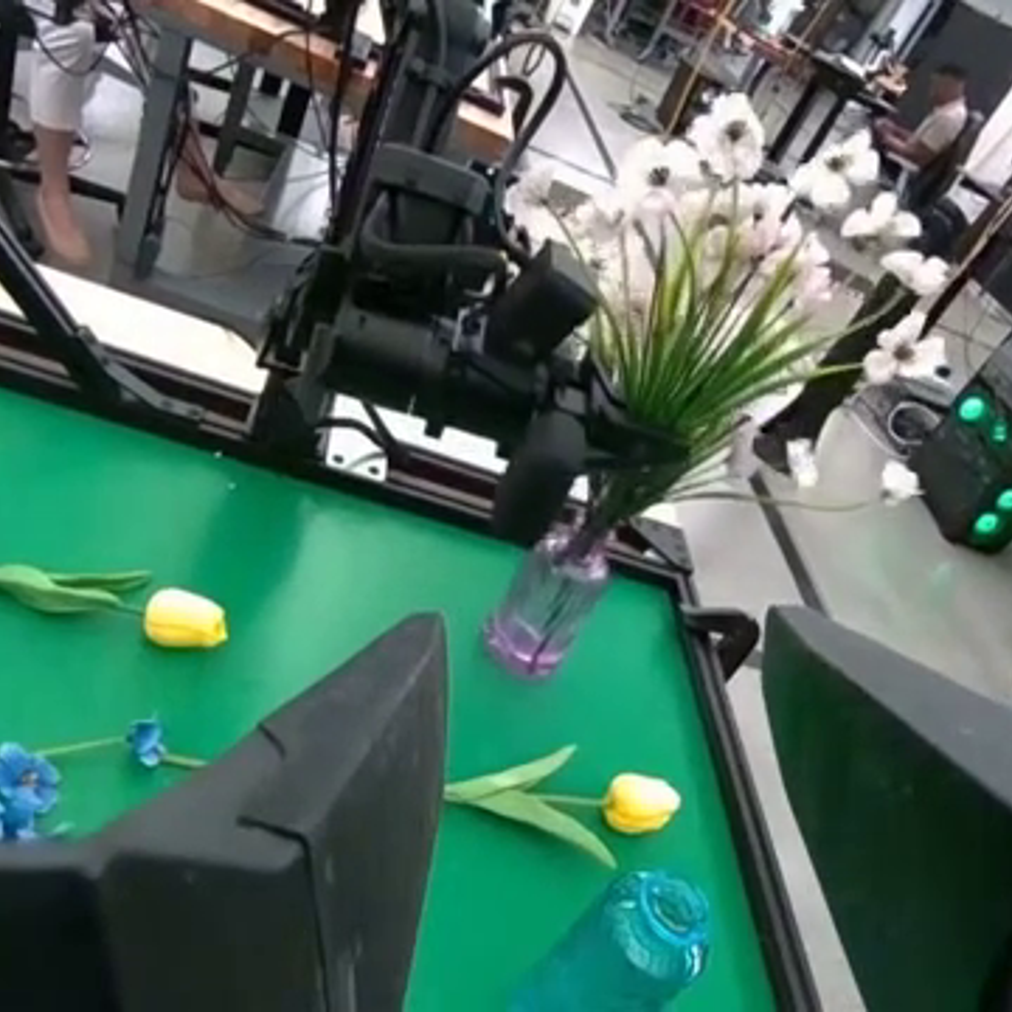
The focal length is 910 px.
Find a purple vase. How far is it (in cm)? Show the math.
Position in the image: (535, 622)
Edges: (516, 580), (583, 620)
Size in the image = √((583 - 516)² + (620 - 580)²) = 78 px
True size ≈ 5.3 cm
Distance from the camera = focal length · true size / size in the image = 910 · 5.3 / 78 = 61.8 cm
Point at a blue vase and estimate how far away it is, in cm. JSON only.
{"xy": [628, 957], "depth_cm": 40.0}
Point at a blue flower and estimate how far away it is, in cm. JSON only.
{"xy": [21, 777], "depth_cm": 45.7}
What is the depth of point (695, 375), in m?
0.496
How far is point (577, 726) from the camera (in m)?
0.659
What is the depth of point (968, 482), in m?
3.410
